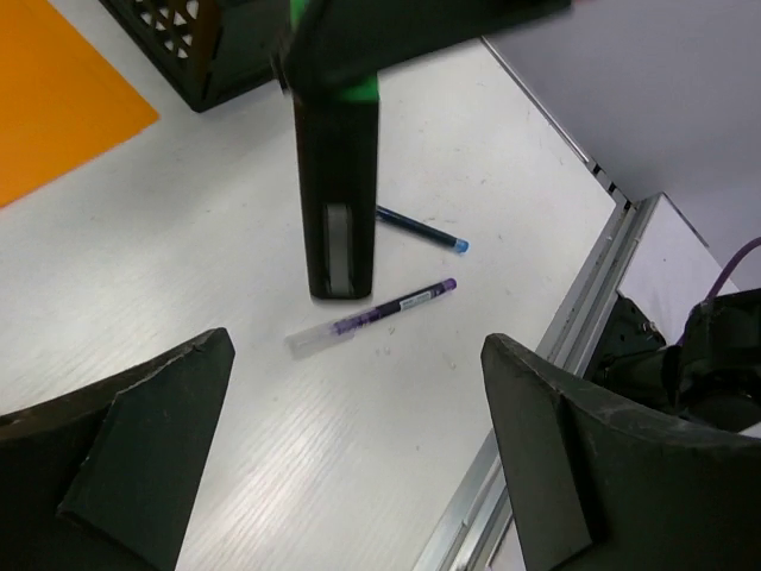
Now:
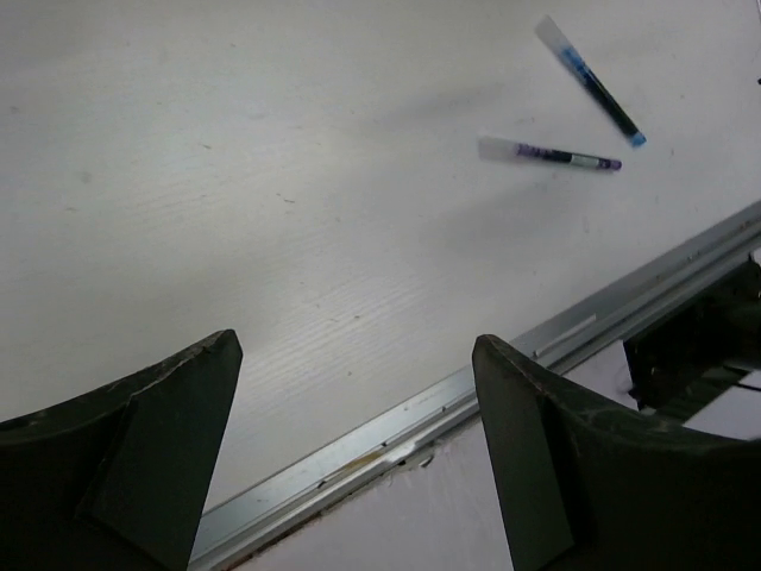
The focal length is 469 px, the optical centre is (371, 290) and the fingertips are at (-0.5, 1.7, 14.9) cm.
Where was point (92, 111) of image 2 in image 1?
out of view
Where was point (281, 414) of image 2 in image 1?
out of view
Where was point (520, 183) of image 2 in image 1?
[359, 357]
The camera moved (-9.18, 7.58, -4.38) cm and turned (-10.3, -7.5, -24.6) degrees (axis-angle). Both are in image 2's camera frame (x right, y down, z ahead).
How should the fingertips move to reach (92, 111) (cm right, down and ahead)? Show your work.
Match in image 1: out of view, so can't triangulate
Depth ≈ 25.0 cm
Right of the camera ≈ -15.1 cm
Down from the camera ≈ -9.7 cm
From the fingertips = (right, down, depth) - fingertips = (-15.1, -9.7, 25.0) - (-0.5, 1.7, 14.9) = (-14.6, -11.4, 10.1) cm
Between the fingers? no
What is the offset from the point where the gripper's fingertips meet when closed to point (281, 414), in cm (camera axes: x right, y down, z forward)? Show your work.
Match in image 1: out of view, so can't triangulate
Depth ≈ 29.4 cm
Right of the camera = (x - centre x) · depth / focal length = (281 - 371) · 29.4 / 469 = -5.6 cm
Down from the camera = (y - centre y) · depth / focal length = (414 - 290) · 29.4 / 469 = 7.8 cm
From the fingertips = (right, down, depth) - fingertips = (-5.6, 7.8, 29.4) - (-0.5, 1.7, 14.9) = (-5.1, 6.1, 14.5) cm
Between the fingers? no
